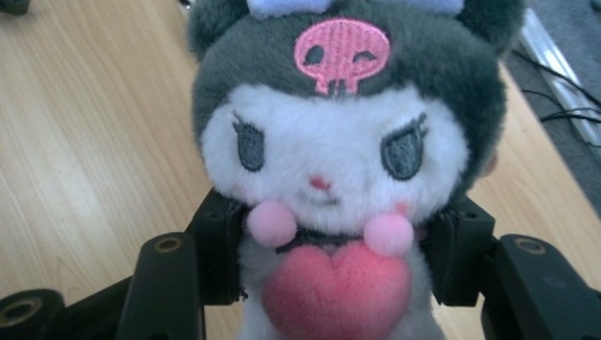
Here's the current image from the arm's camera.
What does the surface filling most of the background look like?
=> Light brown wood grain
Find the depth of the plush doll at (333, 170). Don't use digits.
=> Sixty-eight millimetres
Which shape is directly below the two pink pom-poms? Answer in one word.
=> Heart
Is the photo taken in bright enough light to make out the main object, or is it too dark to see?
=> Bright enough to see
